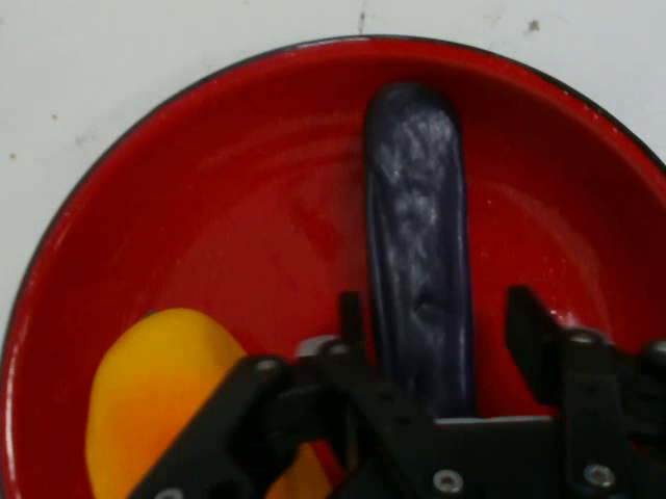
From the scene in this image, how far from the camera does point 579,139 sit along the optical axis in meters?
0.199

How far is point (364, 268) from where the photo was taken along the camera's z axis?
229 mm

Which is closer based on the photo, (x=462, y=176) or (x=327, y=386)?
(x=327, y=386)

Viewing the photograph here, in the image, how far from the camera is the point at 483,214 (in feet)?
0.744

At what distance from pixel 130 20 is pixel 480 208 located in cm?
17.3

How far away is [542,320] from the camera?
167 millimetres

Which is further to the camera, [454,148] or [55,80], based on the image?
[55,80]

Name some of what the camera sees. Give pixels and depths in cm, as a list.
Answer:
- dark purple eggplant [416,230]: 19.3 cm
- yellow-orange fruit [157,399]: 19.2 cm

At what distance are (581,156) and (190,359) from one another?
0.140 m

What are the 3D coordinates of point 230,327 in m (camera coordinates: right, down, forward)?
(-0.038, 0.029, 0.229)

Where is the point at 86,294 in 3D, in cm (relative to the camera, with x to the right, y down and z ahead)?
(-8.7, 1.6, 22.4)

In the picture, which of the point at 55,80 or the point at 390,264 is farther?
the point at 55,80

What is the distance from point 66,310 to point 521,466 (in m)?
0.168

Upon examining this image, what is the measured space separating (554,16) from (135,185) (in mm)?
173

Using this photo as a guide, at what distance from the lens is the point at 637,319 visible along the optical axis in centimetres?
20.4

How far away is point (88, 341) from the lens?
22.5 centimetres

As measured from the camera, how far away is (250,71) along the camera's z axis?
208 millimetres

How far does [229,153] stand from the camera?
0.234 m
